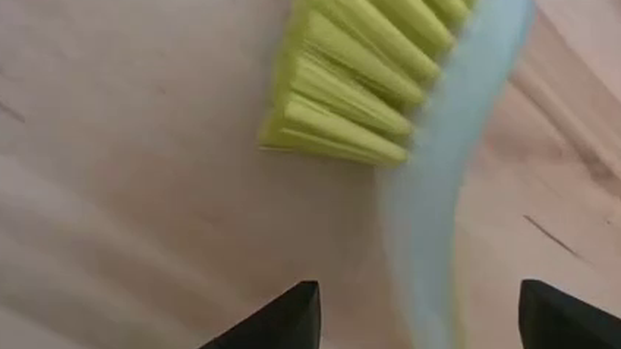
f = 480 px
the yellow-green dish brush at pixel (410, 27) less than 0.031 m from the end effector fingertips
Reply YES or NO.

NO

